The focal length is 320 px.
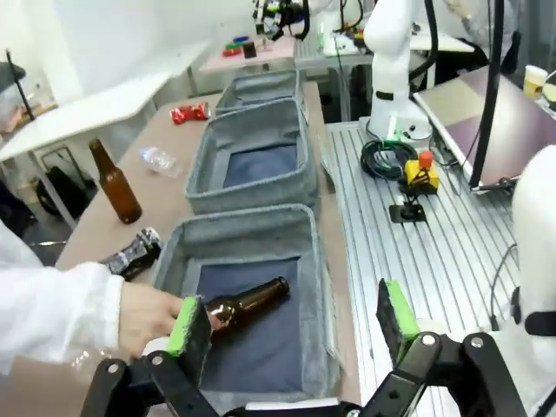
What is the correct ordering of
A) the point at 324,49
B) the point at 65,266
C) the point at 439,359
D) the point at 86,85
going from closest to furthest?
1. the point at 439,359
2. the point at 65,266
3. the point at 86,85
4. the point at 324,49

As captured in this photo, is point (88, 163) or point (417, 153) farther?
point (88, 163)

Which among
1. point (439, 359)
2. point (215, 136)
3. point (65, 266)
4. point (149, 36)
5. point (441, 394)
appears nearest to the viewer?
point (439, 359)

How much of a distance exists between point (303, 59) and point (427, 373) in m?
2.231

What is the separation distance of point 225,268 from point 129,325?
8.54 inches

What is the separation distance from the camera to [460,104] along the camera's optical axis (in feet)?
3.023

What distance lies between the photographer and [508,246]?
569 millimetres

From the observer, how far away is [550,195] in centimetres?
18.6

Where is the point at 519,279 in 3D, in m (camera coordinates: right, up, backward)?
(0.492, -0.135, -0.499)

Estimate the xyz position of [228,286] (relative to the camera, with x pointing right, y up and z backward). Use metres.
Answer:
(-0.075, -0.111, -0.465)

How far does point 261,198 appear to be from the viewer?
0.506 meters

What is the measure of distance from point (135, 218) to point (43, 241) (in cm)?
204.6

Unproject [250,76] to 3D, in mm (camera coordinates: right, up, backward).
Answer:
(-90, 454, -976)

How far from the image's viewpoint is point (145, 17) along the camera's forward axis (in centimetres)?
254.2

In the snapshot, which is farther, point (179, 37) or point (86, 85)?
point (179, 37)

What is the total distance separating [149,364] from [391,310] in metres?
0.091

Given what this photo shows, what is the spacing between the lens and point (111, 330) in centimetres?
27.3

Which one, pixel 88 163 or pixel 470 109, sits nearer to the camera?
pixel 470 109

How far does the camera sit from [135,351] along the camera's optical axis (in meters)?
0.284

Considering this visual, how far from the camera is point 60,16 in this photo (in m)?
1.402

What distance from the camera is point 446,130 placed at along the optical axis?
859mm

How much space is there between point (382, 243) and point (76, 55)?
2.203m

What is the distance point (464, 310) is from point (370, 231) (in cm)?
27.4
